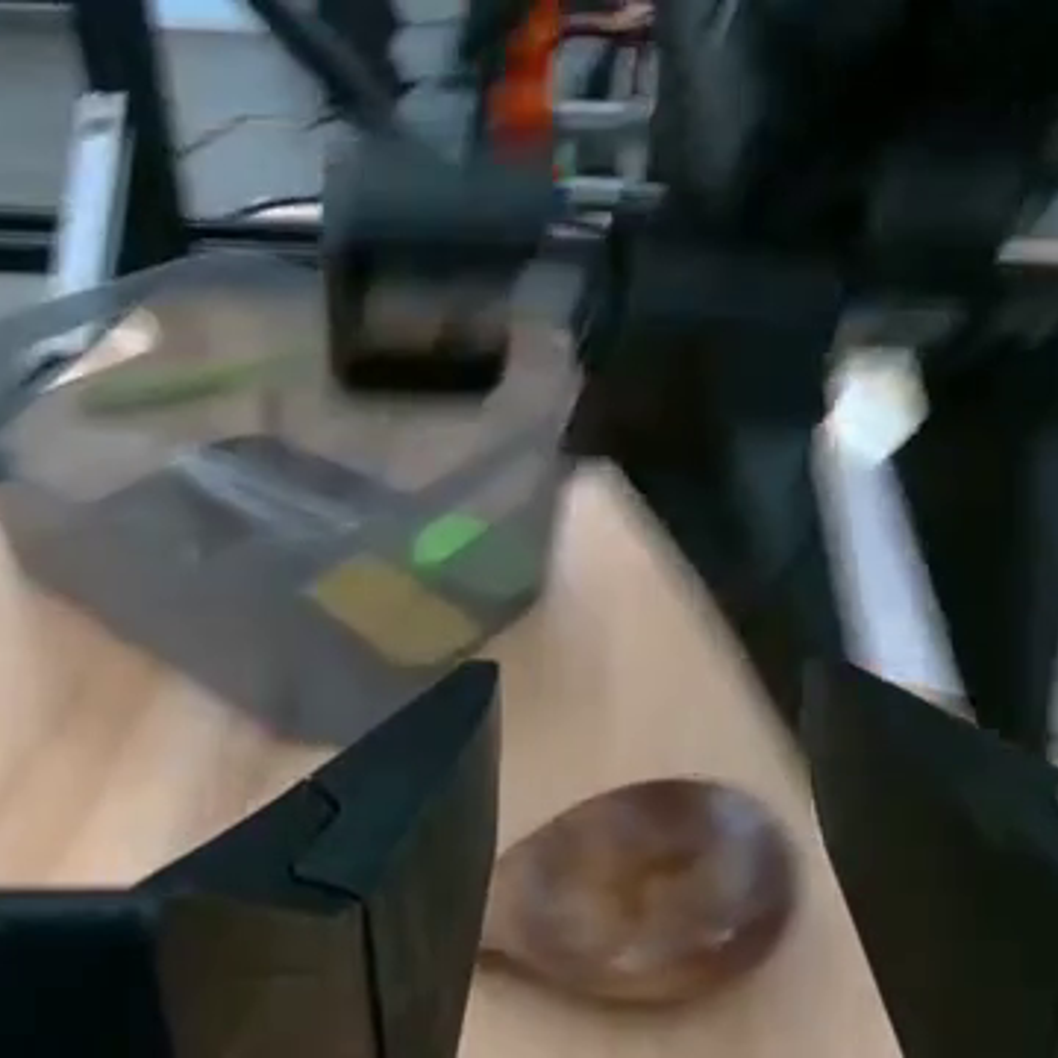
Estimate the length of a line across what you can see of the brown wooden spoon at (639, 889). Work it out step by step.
Real span ≈ 4.9 cm
Endpoints: (639, 786), (639, 1000)
Span in pixels = 1000 - 786 = 214 px
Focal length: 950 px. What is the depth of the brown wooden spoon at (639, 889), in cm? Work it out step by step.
Distance = focal length * real span / span in pixels = 950 * 4.9 / 214 = 21.8 cm
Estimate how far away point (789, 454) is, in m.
0.140
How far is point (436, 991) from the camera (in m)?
0.076
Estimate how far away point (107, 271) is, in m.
0.517
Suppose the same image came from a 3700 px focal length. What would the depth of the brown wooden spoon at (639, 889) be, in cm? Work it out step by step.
Distance = focal length * real span / span in pixels = 3700 * 4.9 / 214 = 84.7 cm
